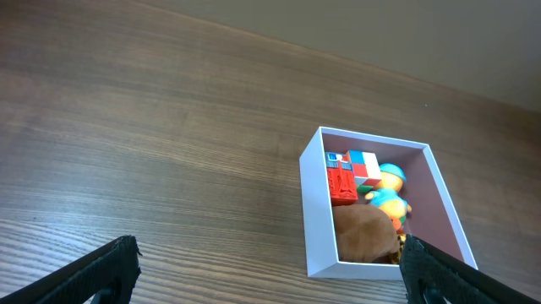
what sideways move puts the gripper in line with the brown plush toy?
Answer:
The TCP must translate sideways to align with the brown plush toy, by 4.6 inches to the right.
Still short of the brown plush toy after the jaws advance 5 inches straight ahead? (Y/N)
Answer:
Y
